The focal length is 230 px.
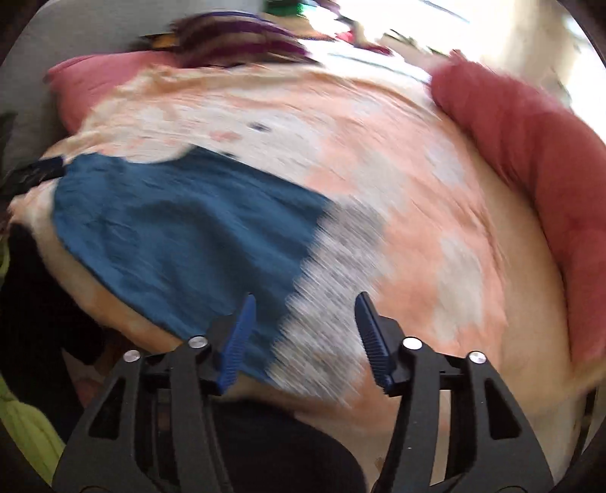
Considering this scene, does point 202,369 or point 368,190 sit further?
point 368,190

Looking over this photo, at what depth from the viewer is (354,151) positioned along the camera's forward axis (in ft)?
1.27

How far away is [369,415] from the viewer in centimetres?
16.5

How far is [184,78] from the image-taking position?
52.8 centimetres

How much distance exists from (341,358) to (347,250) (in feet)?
0.35

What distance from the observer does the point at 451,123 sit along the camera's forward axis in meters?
0.56

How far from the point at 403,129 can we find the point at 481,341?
476 mm

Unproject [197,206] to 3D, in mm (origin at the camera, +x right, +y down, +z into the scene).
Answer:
(-126, -44, 261)

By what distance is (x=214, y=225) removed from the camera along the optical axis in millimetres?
246

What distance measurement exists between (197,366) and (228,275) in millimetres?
156

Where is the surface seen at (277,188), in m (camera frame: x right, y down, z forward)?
(-0.030, -0.068, 0.287)

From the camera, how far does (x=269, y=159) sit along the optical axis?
1.138 ft

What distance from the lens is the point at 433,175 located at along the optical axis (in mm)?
372

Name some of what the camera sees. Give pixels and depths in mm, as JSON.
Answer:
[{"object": "peach bedspread", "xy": [417, 159], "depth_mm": 399}]

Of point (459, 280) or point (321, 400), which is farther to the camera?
point (459, 280)

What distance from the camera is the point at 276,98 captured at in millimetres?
502

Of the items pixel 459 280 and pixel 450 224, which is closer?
pixel 459 280

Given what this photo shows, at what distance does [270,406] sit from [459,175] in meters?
0.50
